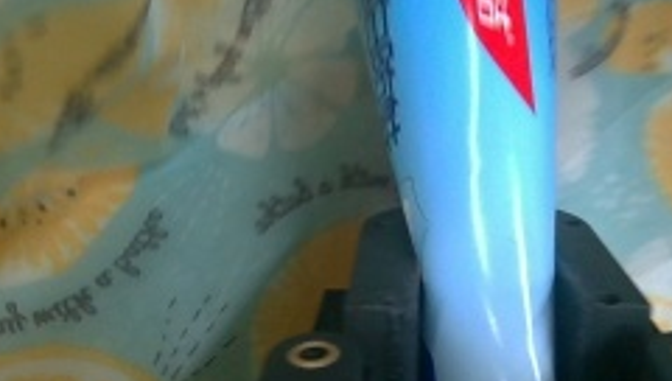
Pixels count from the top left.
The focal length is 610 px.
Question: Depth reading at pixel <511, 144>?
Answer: 8.0 centimetres

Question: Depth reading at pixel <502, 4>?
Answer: 8.2 centimetres

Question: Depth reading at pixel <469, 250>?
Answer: 8.0 centimetres

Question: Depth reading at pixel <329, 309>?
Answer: 10.0 centimetres

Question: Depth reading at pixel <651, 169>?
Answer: 13.0 centimetres

